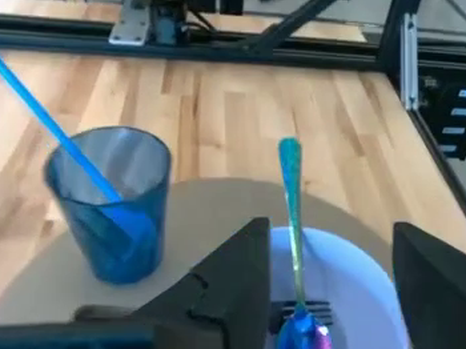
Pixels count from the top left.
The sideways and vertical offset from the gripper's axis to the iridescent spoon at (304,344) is 0 in left and 7 in down.
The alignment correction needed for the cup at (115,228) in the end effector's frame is 6 in left and 4 in down.
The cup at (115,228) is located 10 in from the end effector's fingertips.
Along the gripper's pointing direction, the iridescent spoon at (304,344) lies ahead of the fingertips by 6 in.
